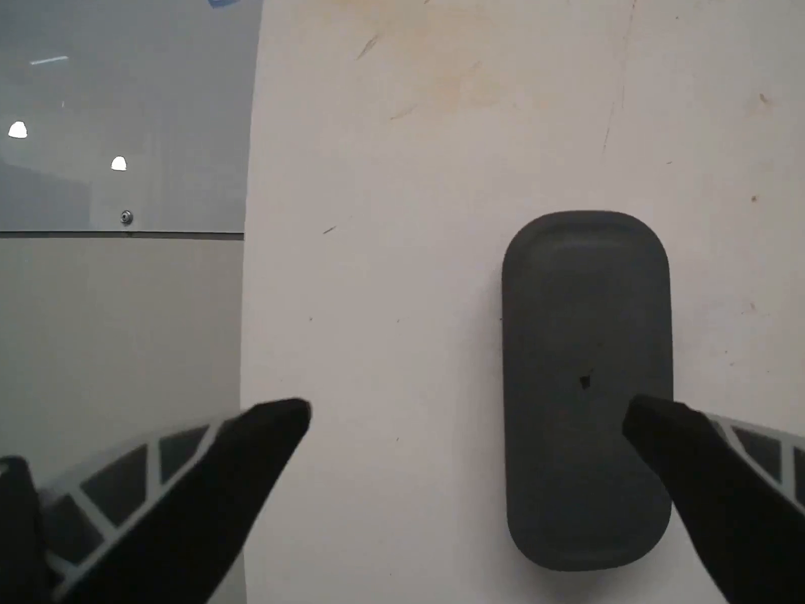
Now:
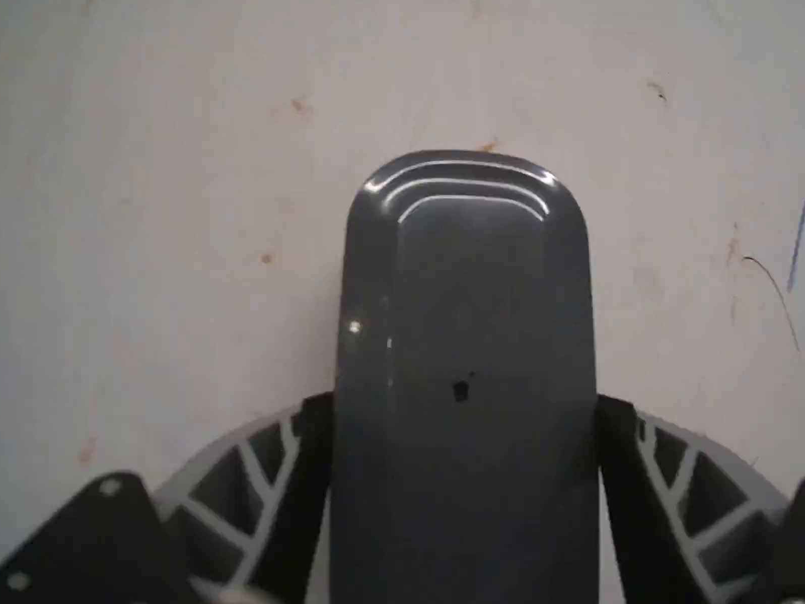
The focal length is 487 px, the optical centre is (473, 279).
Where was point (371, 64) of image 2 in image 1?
[799, 69]
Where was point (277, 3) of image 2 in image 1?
[737, 31]
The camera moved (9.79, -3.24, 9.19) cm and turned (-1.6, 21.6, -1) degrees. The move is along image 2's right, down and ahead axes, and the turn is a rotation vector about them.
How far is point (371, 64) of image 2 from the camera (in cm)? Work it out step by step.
Same point in image 1: (799, 69)
Lens distortion: too large to triangulate
Estimated depth ≈ 15.1 cm
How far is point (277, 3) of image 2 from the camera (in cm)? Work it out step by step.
Same point in image 1: (737, 31)
Lens distortion: too large to triangulate
Estimated depth ≈ 14.0 cm
